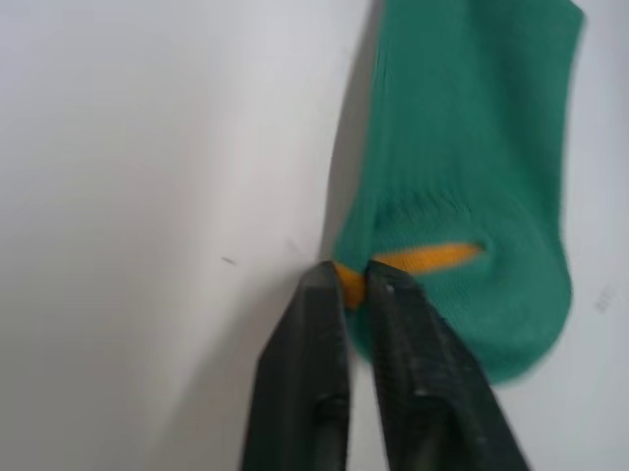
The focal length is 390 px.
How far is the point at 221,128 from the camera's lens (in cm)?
11.3

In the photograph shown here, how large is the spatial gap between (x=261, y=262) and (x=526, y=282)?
0.266 ft

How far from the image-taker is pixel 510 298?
11.4cm

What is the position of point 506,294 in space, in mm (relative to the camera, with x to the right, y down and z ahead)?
(57, 18, 114)

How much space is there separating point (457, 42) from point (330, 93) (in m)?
0.050

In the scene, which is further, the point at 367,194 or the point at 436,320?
the point at 367,194

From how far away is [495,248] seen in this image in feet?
0.388

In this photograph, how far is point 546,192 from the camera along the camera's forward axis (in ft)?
0.446

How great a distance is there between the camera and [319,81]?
12.9cm

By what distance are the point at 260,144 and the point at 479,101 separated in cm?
7.9

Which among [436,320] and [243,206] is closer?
[436,320]

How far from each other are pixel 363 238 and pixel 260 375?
4.7cm

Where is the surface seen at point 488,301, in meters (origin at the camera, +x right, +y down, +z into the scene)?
(0.051, 0.020, 0.112)

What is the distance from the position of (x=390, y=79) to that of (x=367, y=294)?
7.1cm

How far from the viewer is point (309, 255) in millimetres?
113

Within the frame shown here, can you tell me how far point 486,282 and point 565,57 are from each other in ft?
0.325

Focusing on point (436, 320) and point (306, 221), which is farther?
point (306, 221)

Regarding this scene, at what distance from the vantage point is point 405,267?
10.6cm

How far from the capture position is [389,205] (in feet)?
0.364

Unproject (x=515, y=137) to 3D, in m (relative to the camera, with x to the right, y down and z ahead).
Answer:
(0.071, -0.034, 0.136)

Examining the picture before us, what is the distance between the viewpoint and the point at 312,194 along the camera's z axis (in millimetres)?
118
